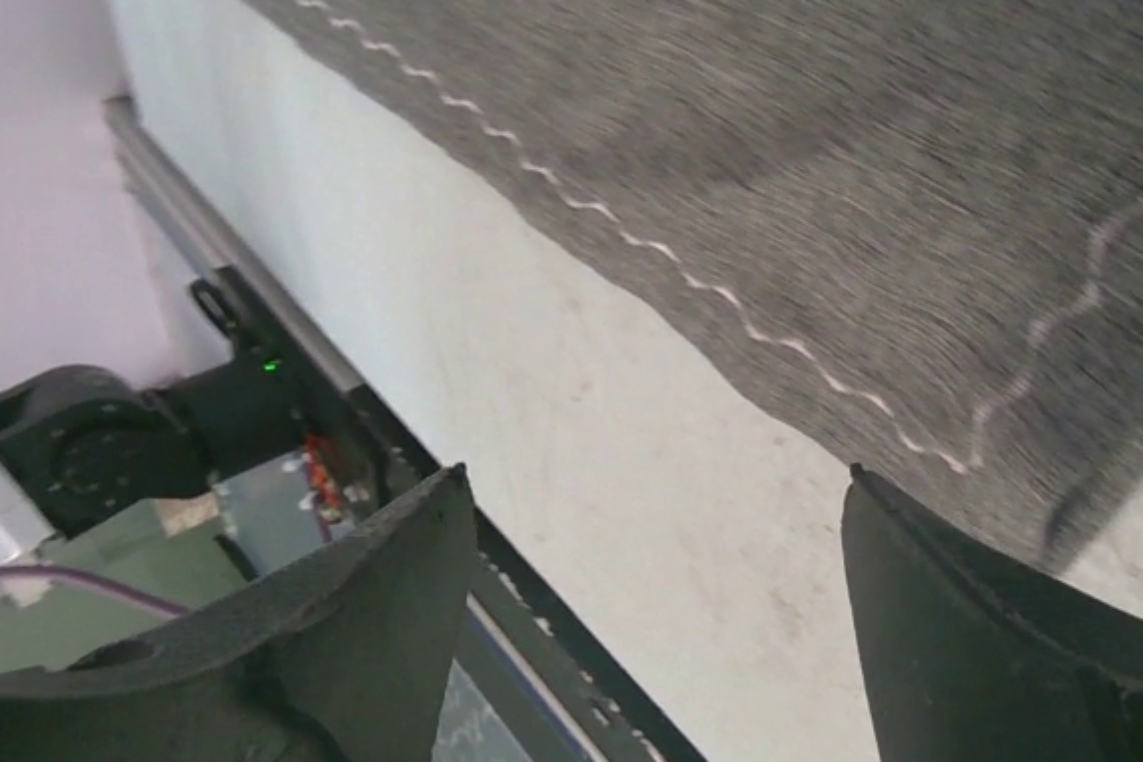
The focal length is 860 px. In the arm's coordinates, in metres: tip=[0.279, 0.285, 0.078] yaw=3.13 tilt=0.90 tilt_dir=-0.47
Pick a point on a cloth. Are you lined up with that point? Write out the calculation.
Cloth: pixel (960, 142)
Where the gripper would land, going straight down: (875, 361)
Offset right in the picture: about 0.011 m
Offset up in the picture: about 0.050 m
Picture right, in the arm's axes = (cos(yaw), sin(yaw)) = (cos(3.13), sin(3.13)) = (-1.000, 0.012)
Picture up, in the arm's axes = (-sin(yaw), cos(yaw)) = (-0.012, -1.000)
Move = offset right * picture right + offset up * picture up = 0.011 * (-1.000, 0.012) + 0.050 * (-0.012, -1.000) = (-0.012, -0.050) m
Target = tip + move = (0.279, 0.285) + (-0.012, -0.050) = (0.267, 0.235) m
Length of the move = sqrt((-0.012)^2 + (-0.050)^2) = 0.051 m
Lined up (within 0.02 m)? 0.051 >= 0.02, so no
